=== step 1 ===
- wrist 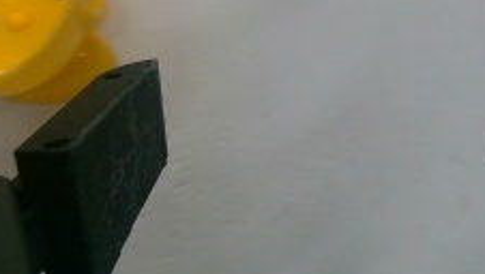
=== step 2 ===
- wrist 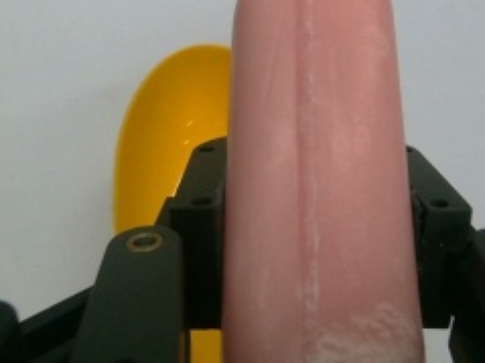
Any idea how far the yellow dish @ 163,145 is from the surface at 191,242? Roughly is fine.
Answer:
approx. 8 centimetres
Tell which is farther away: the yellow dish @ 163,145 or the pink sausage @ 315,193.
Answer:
the yellow dish
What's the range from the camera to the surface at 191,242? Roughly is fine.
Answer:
approx. 8 centimetres
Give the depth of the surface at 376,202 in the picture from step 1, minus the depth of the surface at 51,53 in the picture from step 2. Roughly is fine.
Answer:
-6 centimetres
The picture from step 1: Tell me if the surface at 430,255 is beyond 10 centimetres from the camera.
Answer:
yep
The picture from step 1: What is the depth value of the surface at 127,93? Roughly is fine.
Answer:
approx. 9 centimetres
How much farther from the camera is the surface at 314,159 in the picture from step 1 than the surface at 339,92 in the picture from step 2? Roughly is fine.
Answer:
10 centimetres
